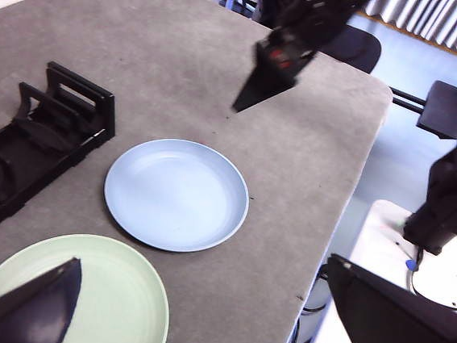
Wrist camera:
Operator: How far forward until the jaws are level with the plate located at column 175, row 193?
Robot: 387 mm.
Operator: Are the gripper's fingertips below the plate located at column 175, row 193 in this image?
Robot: Yes.
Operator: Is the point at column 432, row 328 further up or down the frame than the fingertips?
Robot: Down.
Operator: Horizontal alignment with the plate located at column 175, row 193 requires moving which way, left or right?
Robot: Left.
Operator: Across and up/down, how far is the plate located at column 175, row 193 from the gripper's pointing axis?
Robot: Left: 44 mm, down: 114 mm.
